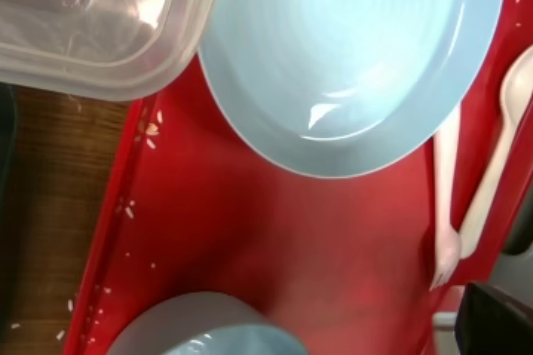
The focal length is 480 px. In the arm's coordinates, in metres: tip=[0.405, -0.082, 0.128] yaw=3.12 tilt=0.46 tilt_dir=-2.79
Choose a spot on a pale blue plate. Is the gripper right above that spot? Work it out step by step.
Pale blue plate: at (352, 2)
Going straight down, the gripper lands at: (97, 128)
Offset right in the picture ~ 0.132 m
Offset up in the picture ~ 0.055 m
Picture right, in the arm's axes = (cos(yaw), sin(yaw)) = (cos(3.12), sin(3.12)) = (-1.000, 0.022)
Picture up, in the arm's axes = (-sin(yaw), cos(yaw)) = (-0.022, -1.000)
Move = offset right * picture right + offset up * picture up = 0.132 * (-1.000, 0.022) + 0.055 * (-0.022, -1.000) = (-0.133, -0.052) m
Target = tip + move = (0.405, -0.082) + (-0.133, -0.052) = (0.272, -0.134) m
Distance to move = sqrt((-0.133)**2 + (-0.052)**2) = 0.143 m
Lined up (within 0.02 m)? 0.143 >= 0.02, so no
